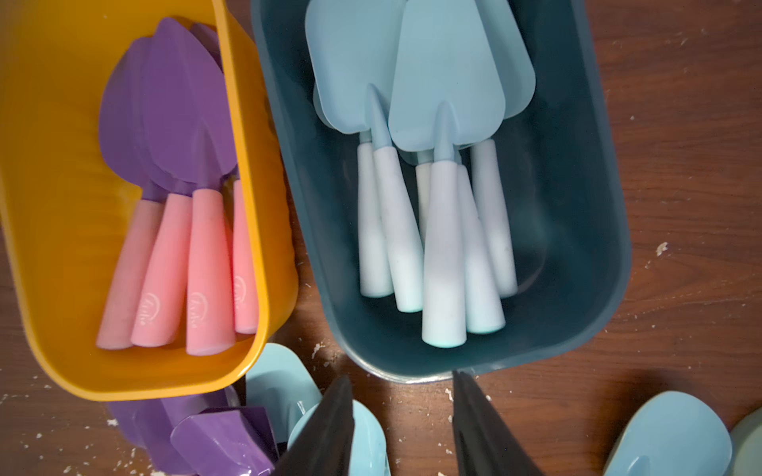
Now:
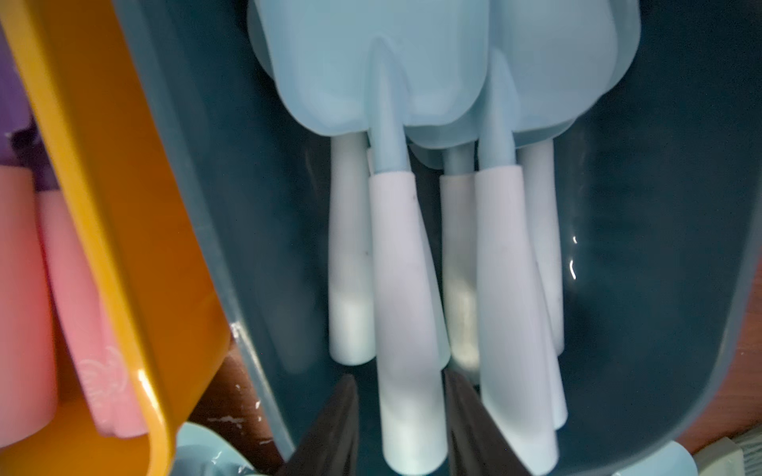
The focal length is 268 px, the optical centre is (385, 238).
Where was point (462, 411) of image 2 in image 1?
on the gripper
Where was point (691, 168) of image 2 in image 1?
[574, 136]
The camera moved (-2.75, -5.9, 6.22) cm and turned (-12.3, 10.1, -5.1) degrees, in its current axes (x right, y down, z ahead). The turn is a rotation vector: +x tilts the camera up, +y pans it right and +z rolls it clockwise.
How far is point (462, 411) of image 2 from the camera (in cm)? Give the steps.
Match in image 1: it moves with the camera, so can't triangulate
Depth ≈ 6.8 cm
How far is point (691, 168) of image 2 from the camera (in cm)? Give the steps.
Match in image 1: (574, 136)
Lens distortion: small
Without the rotation = (574, 136) rotated by (12.3, -10.1, 5.1) degrees = (535, 95)
Parallax in x = 535 - 691 = -156 px
Pixels from centre = 535 - 385 = 150 px
Depth = (focal length * move right - pixels from centre * move ahead) / parallax = (268 * (-2.75) - 150 * 6.22) / (-156) = (-737 - 933) / (-156) = -1670 / (-156) = 10.7 cm
